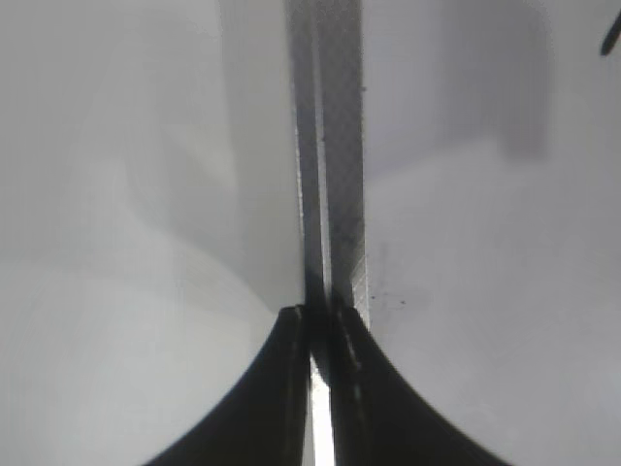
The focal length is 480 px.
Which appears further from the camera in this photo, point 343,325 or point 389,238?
point 389,238

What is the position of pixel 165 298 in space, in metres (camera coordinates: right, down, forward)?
(-0.039, 0.022, 0.130)

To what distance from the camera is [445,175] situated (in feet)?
0.403

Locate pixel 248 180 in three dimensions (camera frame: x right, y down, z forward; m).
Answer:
(-0.016, -0.010, 0.123)

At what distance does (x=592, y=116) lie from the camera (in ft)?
0.395

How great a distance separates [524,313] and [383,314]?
3.9cm

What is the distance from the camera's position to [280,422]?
71 mm

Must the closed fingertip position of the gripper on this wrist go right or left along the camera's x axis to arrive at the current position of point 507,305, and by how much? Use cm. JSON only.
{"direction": "right", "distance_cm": 5.1}

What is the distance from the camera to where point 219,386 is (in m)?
0.136

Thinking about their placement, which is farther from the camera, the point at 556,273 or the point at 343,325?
the point at 556,273

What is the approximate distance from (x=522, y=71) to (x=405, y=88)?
0.029 meters

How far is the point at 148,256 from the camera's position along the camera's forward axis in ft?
0.416

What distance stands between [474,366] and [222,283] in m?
0.074

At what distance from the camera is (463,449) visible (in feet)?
0.210

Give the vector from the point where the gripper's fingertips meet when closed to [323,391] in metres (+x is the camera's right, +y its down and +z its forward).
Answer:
(0.001, 0.008, 0.000)

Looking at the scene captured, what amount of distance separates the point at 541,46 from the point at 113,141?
10.7cm

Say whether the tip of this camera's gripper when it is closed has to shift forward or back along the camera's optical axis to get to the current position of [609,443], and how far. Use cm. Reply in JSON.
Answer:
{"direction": "forward", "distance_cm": 2.3}

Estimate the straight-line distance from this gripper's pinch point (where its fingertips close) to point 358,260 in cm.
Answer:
2.6

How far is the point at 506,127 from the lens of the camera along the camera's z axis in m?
0.120

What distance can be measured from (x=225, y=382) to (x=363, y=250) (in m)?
0.054

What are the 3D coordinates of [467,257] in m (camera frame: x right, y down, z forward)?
(0.042, 0.011, 0.128)

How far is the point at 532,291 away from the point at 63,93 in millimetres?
131

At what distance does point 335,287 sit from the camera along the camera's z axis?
0.123 metres

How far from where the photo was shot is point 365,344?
0.315 feet
